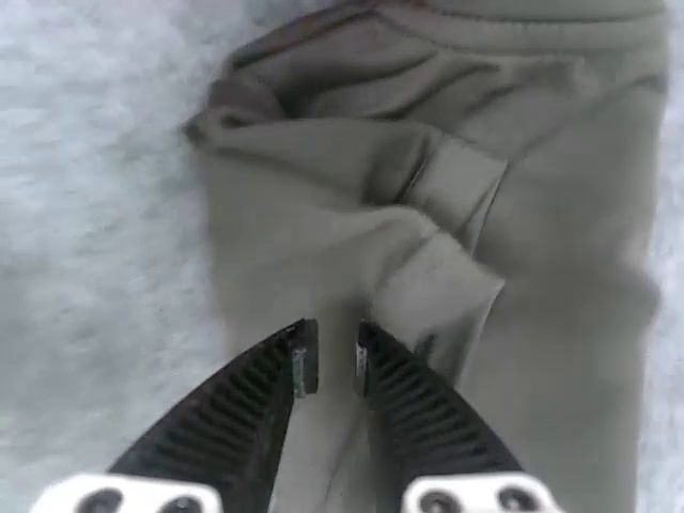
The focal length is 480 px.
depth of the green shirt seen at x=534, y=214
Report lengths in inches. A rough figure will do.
Approximately 5 in
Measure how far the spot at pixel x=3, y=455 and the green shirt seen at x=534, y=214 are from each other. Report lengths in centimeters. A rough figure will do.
Approximately 21 cm
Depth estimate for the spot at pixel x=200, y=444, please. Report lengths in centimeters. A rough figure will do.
Approximately 9 cm
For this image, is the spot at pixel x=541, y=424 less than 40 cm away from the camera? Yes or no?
Yes
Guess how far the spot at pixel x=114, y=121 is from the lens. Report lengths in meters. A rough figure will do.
Approximately 0.14 m
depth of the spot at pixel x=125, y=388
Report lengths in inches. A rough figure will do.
Approximately 7 in
